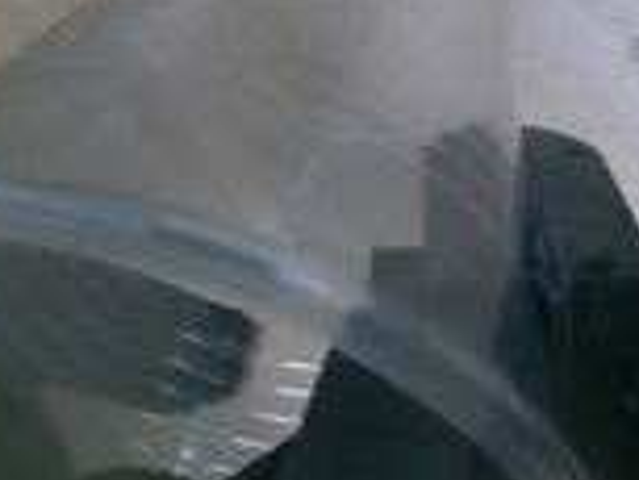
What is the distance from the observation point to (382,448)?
0.063 m

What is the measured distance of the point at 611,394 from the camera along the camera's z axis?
0.079m

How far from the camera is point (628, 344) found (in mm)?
78

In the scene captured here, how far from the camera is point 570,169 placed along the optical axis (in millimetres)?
99

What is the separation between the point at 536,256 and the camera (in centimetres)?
8.7

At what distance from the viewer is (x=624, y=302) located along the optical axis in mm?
77

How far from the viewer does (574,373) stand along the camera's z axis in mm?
78

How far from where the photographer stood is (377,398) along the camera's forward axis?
0.068m
